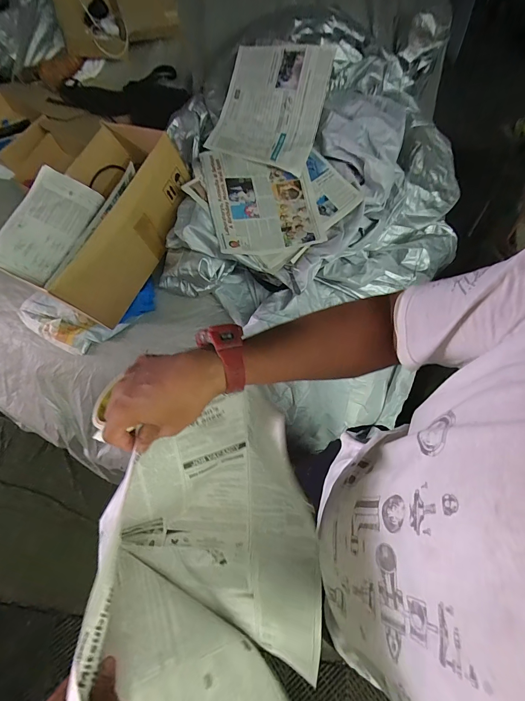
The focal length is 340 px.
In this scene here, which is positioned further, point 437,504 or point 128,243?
point 128,243

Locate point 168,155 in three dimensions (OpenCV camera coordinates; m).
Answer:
(-0.218, -0.454, 0.785)

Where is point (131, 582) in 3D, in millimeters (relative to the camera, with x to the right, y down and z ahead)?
(-194, 342, 497)

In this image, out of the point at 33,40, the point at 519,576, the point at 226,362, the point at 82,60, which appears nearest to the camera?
the point at 519,576

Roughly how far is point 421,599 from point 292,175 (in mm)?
891

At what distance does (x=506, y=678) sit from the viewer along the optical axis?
0.604ft

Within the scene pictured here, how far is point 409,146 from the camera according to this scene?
0.936 meters

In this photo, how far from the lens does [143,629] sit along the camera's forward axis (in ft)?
1.547

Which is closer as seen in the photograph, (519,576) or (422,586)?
(519,576)

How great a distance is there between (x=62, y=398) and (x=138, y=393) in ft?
2.590

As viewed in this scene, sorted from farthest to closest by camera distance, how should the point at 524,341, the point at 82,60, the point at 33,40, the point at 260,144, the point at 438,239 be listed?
the point at 33,40 > the point at 82,60 > the point at 438,239 > the point at 260,144 > the point at 524,341

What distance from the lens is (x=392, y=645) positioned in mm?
280

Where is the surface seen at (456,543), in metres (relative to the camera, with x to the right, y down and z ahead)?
(0.136, 0.135, 0.236)

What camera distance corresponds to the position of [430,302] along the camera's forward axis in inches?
12.95

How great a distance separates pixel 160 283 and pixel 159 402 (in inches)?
26.13

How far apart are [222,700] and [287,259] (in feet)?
2.680

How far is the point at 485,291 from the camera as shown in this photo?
0.271 metres

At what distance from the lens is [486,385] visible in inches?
10.05

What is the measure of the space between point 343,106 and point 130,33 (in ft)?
3.365

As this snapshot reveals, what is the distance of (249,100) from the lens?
873 mm

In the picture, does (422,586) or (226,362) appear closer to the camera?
(422,586)

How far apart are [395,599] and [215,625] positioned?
43.5 cm

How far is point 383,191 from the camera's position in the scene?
87.3cm
